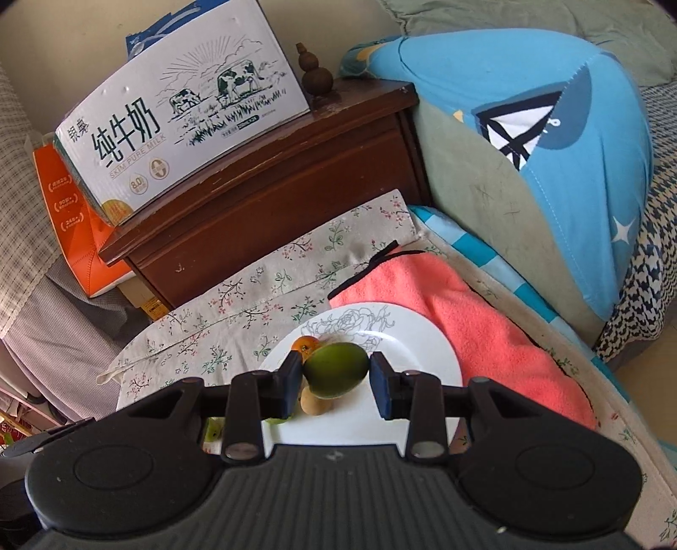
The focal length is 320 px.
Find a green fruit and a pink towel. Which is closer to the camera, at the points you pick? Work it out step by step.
Green fruit: pixel (334, 367), depth: about 13.4 cm
Pink towel: pixel (490, 346), depth: about 22.7 cm
Compare the depths: 13.4 < 22.7
Answer: green fruit
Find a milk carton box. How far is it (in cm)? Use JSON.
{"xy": [217, 83], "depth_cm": 33.2}
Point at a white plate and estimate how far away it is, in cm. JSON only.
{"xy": [407, 339], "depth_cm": 27.0}
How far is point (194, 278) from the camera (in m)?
0.44
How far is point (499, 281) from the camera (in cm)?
30.7
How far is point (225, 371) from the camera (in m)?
0.35
